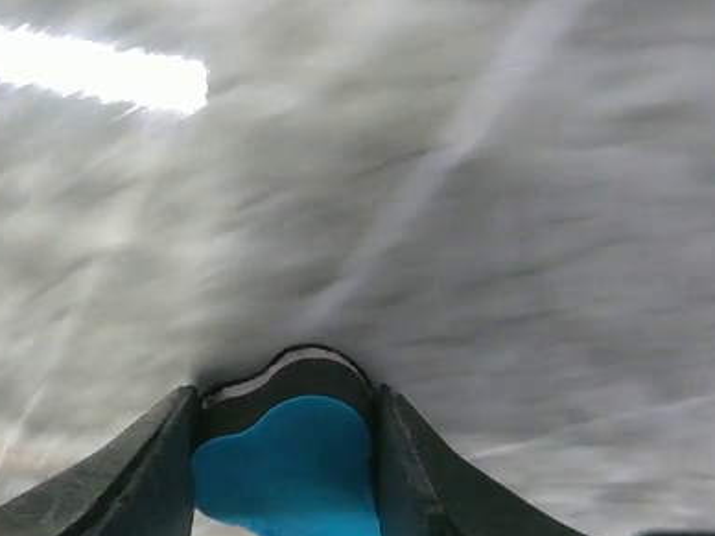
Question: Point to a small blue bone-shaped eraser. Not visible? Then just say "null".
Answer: column 308, row 489

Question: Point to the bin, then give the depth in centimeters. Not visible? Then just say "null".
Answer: null

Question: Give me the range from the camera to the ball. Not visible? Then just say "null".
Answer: null

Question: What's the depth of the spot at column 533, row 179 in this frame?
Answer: 12.3 cm

